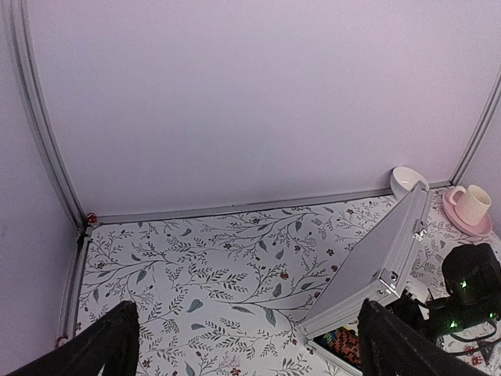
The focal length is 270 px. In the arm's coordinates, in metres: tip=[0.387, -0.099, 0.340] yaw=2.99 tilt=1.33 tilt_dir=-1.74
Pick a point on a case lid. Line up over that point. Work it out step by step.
Case lid: pixel (374, 270)
Where the gripper would land: below the picture
Error right in the picture ~ 0.137 m
Error up in the picture ~ 0.093 m
Picture right, in the arm's axes = (cos(yaw), sin(yaw)) = (cos(2.99), sin(2.99)) = (-0.989, 0.151)
Picture up, in the arm's axes = (-sin(yaw), cos(yaw)) = (-0.151, -0.989)
Move = error right * picture right + error up * picture up = 0.137 * (-0.989, 0.151) + 0.093 * (-0.151, -0.989) = (-0.150, -0.071) m
New position = tip + move = (0.387, -0.099) + (-0.150, -0.071) = (0.237, -0.170) m
Distance to move = sqrt((-0.150)**2 + (-0.071)**2) = 0.166 m
Lined up before the move (within 0.02 m)? 0.166 >= 0.02, so no
